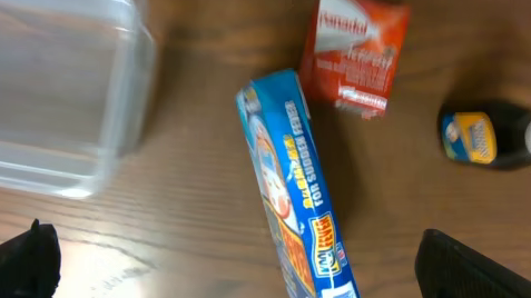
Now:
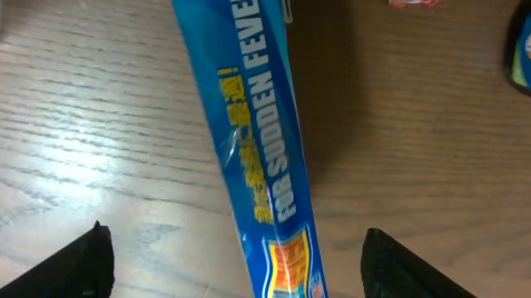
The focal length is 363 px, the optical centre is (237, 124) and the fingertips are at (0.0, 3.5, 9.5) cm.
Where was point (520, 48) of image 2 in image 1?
[444, 136]
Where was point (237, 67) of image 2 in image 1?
[291, 134]
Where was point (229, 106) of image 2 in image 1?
[289, 151]
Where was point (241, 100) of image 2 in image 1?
[294, 148]
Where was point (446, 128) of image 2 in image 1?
[416, 193]
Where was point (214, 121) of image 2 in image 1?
[280, 160]
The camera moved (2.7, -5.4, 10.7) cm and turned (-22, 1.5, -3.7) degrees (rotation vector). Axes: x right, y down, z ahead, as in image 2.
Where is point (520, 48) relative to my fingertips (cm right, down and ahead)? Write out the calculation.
In image 1: (444, 136)
Lens distortion: small
Without the rotation = (444, 136) rotated by (22, -1.5, 3.7) degrees = (446, 6)
Disparity in x = 446 - 520 = -74 px
Pixels from centre = 446 - 237 = 209 px
Depth = (focal length × move right - pixels from centre × move ahead) / disparity = (363 × 2.7 - 209 × 10.7) / (-74) = (980.1 - 2236.3) / (-74) = -1256.2 / (-74) = 17.0 cm
Right of the camera ≈ 13.5 cm
Down from the camera ≈ -3.6 cm
From the fingertips = (right, down, depth) - fingertips = (13.5, -3.6, 17.0) - (0.0, 3.5, 9.5) = (13.5, -7.1, 7.5) cm
Between the fingers? no
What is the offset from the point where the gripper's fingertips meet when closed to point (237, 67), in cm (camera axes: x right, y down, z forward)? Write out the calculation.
In image 1: (291, 134)
Lens distortion: small
Without the rotation = (291, 134) rotated by (22, -1.5, 3.7) degrees = (288, -7)
Disparity in y = -7 - 67 = -74 px
Pixels from centre = -7 - 124 = -131 px
Depth = (focal length × move down - pixels from centre × move ahead) / disparity = (363 × (-5.4) - (-131) × 10.7) / (-74) = (-1960.2 - (-1401.7)) / (-74) = -558.5 / (-74) = 7.5 cm
Right of the camera = (x - centre x) × depth / focal length = (237 - 237) × 7.5 / 363 = 0.0 cm
Down from the camera = (y - centre y) × depth / focal length = (67 - 124) × 7.5 / 363 = -1.2 cm
From the fingertips = (right, down, depth) - fingertips = (0.0, -1.2, 7.5) - (0.0, 3.5, 9.5) = (0.0, -4.7, -2.0) cm
Between the fingers? no
